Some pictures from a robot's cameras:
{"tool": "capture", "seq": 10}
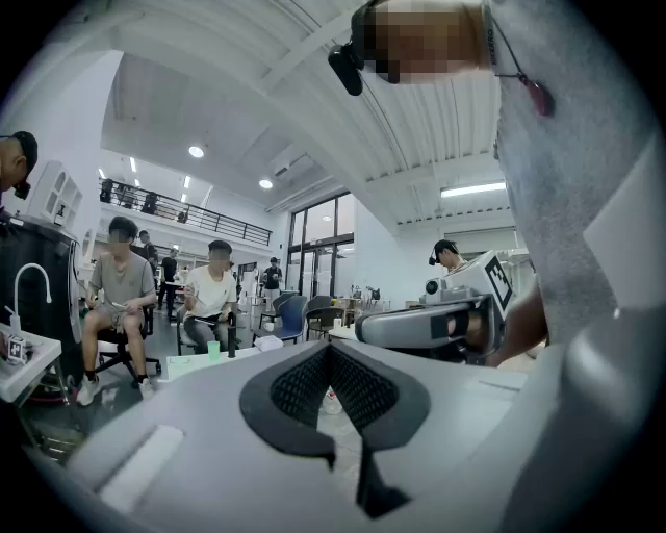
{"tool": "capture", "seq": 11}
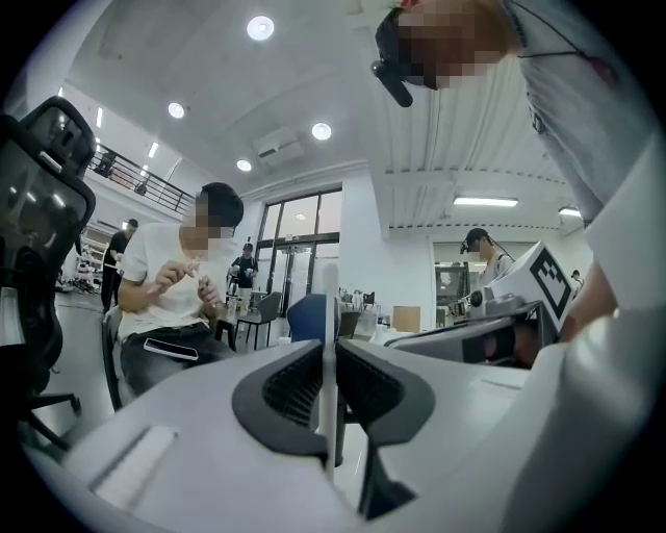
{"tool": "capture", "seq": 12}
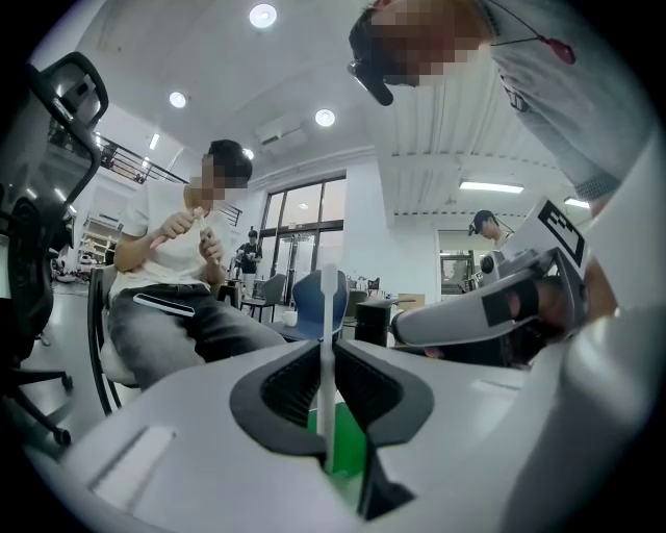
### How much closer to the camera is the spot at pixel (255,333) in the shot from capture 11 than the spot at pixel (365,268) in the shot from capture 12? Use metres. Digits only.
2.05

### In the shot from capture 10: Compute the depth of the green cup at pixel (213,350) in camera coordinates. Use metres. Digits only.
0.65

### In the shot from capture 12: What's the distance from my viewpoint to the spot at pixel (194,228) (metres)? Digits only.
0.47

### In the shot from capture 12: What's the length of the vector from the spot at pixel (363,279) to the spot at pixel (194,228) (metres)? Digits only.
3.18

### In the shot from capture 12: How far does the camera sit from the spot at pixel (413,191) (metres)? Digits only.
2.70

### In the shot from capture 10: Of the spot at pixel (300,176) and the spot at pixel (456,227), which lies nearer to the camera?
spot at pixel (456,227)

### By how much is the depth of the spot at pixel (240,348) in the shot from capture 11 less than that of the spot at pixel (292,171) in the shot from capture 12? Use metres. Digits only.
3.01

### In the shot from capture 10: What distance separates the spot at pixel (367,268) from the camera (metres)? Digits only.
4.19

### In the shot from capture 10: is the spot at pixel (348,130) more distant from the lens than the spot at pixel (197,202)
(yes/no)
No

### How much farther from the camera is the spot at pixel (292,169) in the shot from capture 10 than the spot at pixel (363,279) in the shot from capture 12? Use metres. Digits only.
1.55

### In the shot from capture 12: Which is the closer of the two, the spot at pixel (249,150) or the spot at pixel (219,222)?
spot at pixel (219,222)

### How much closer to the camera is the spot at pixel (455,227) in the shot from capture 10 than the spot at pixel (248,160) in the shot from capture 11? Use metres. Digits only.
1.19

